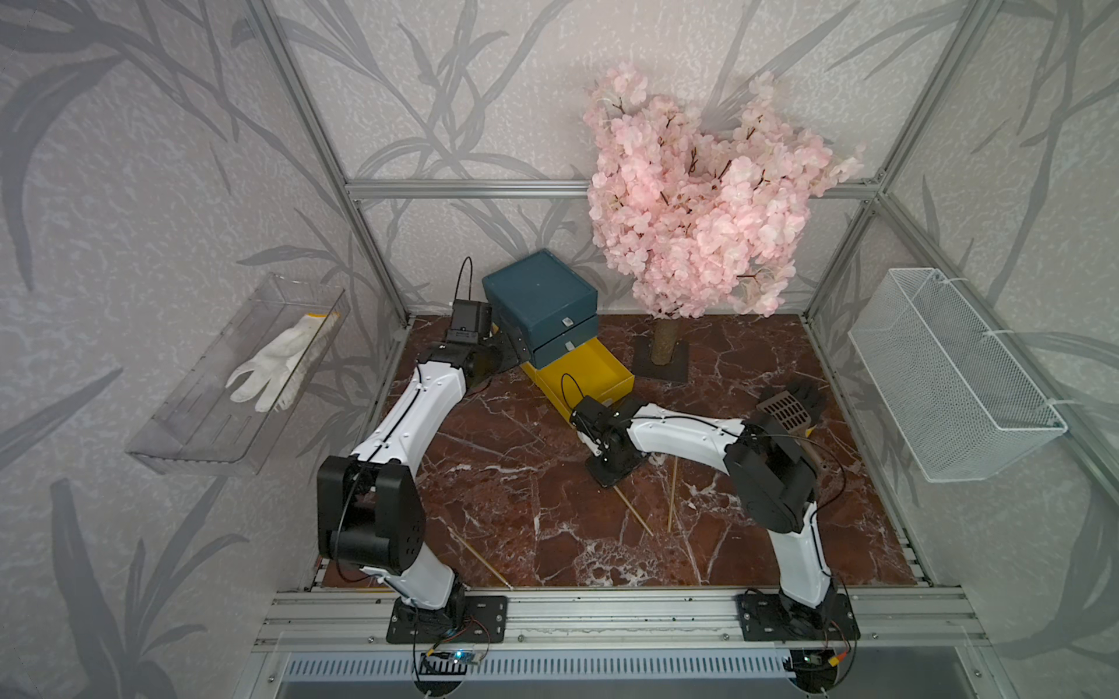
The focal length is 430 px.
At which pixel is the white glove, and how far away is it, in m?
(277, 373), 0.686 m
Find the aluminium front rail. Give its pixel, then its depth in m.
(291, 621), 0.763 m
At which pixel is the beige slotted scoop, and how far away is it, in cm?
(786, 415), 98.0 cm
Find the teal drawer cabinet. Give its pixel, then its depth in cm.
(556, 306), 93.5 cm
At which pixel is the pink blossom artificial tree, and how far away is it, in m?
(701, 226), 0.636 m
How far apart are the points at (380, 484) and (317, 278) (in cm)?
65.6
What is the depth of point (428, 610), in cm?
63.7
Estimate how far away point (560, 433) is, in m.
0.989
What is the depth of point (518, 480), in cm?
92.1
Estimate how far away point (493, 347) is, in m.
0.769
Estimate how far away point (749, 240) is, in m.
0.630
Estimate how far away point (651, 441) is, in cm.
64.2
